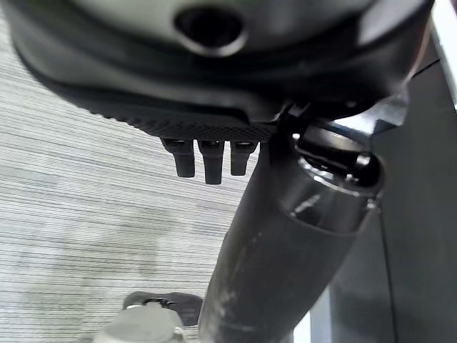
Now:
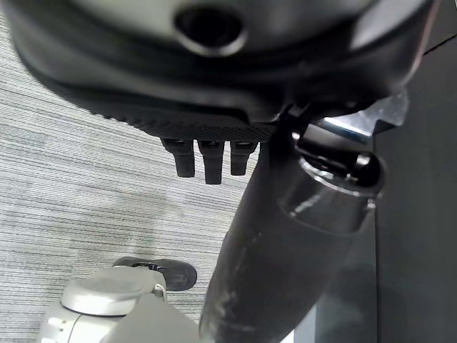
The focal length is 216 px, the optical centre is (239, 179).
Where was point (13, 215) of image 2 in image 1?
[28, 256]
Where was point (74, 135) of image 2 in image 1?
[85, 174]
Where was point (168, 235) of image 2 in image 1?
[177, 266]
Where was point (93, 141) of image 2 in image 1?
[103, 179]
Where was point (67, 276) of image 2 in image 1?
[80, 315]
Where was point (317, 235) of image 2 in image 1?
on the gripper
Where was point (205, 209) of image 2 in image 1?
[212, 237]
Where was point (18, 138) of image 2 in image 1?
[32, 180]
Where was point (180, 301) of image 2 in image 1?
[191, 336]
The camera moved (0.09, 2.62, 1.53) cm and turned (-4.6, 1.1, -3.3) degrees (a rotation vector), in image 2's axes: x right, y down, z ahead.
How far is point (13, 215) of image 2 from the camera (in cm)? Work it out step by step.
In image 1: (28, 256)
Lens distortion: small
Without the rotation = (28, 256) rotated by (4.6, -1.1, 3.3) degrees = (21, 226)
Disparity in y = 226 - 215 = 11 px
Pixels from centre = 226 - 179 = 47 px
Depth = (focal length * move down - pixels from centre * move ahead) / disparity = (216 * 2.62 - 47 * 1.53) / 11 = (565.92 - 71.91) / 11 = 494.01 / 11 = 44.9 cm
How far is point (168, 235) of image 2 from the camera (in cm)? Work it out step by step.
In image 1: (177, 266)
Lens distortion: small
Without the rotation = (177, 266) rotated by (4.6, -1.1, 3.3) degrees = (170, 243)
Disparity in y = 243 - 235 = 8 px, too small to triangulate
Depth: about 55.5 cm
